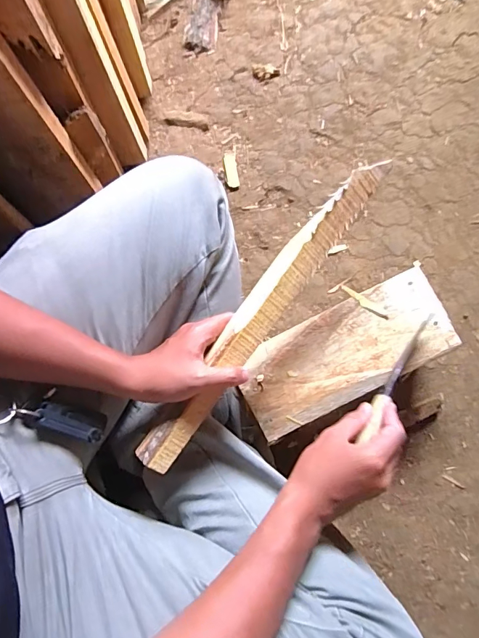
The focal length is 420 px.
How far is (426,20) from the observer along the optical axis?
0.792 meters

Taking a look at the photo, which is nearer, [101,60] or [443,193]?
[101,60]

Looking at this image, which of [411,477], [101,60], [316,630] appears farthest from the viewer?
[411,477]

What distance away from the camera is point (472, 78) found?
76.6cm

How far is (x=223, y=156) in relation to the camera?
759mm

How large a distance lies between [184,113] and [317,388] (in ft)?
1.805

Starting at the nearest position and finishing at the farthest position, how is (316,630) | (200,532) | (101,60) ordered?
1. (316,630)
2. (200,532)
3. (101,60)

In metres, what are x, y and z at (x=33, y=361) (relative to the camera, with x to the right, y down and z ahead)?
(-0.187, 0.039, 0.382)

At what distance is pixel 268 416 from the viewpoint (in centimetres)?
53.2

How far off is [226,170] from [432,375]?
482mm

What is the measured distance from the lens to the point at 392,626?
377 millimetres

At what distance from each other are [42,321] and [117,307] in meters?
0.084

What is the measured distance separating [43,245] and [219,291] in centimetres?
19.9

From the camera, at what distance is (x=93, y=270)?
0.448 meters

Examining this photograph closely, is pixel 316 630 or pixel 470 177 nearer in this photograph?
pixel 316 630

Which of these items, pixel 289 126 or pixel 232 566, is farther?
pixel 289 126

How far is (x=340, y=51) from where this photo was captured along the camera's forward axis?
2.563ft

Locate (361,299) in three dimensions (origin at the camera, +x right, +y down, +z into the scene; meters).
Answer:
(0.158, -0.025, 0.552)

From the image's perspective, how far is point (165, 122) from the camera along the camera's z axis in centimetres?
77.7

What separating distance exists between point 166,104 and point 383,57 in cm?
39.6

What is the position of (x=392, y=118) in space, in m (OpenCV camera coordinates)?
(0.263, -0.345, 0.750)

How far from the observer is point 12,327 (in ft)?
1.224

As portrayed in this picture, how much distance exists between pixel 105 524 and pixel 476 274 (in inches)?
25.49
